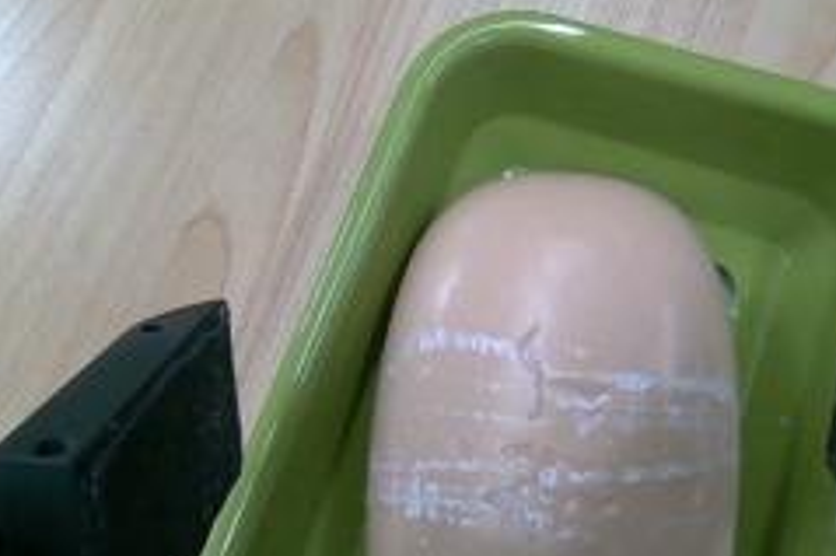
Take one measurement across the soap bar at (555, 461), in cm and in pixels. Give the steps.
Real span ≈ 5.4 cm
Opposite edges: (372, 461), (736, 461)
Span in the image = 736 - 372 = 364 px
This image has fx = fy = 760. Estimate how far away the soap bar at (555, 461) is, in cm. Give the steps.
Distance = focal length · real span / span in the image = 760 · 5.4 / 364 = 11.3 cm
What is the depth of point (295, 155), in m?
0.17
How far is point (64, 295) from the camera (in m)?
0.17
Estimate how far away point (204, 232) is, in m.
0.17
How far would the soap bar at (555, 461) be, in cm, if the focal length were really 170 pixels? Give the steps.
Distance = focal length · real span / span in the image = 170 · 5.4 / 364 = 2.5 cm
